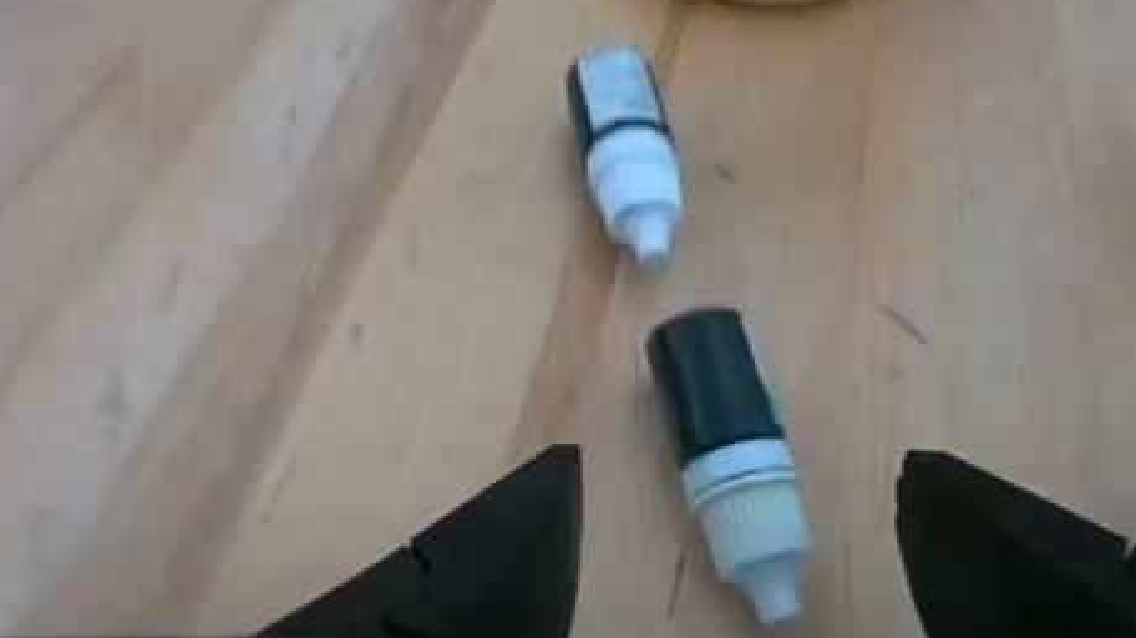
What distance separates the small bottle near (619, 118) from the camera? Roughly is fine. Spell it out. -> Sixteen centimetres
